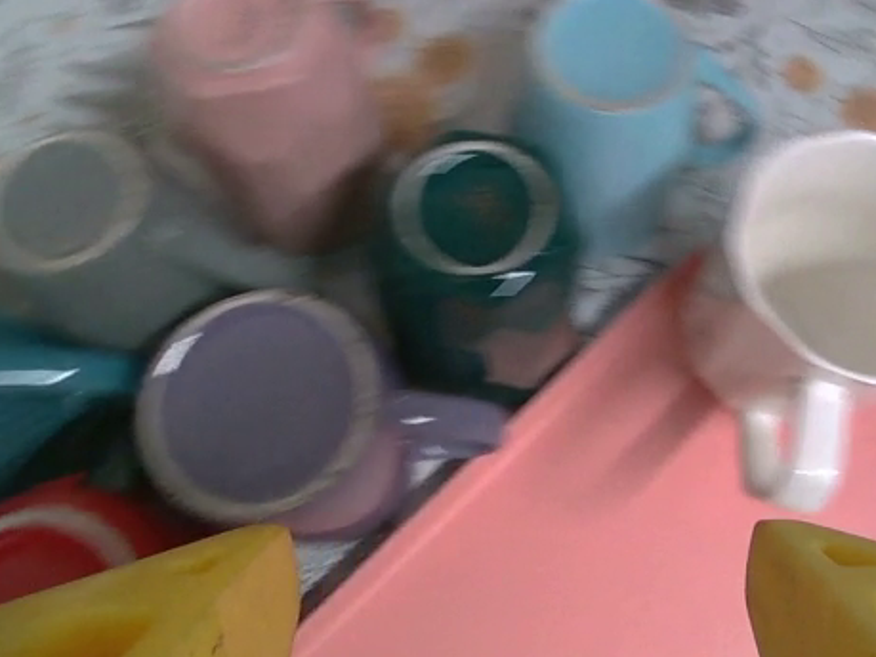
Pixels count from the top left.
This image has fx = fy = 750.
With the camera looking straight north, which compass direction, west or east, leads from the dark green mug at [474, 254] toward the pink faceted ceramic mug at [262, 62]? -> West
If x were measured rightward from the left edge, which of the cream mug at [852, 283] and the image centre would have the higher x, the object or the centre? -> The object
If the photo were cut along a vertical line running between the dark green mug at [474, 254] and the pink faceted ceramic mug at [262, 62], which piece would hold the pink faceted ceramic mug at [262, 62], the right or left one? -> Left
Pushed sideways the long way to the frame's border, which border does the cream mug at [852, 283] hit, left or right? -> Left
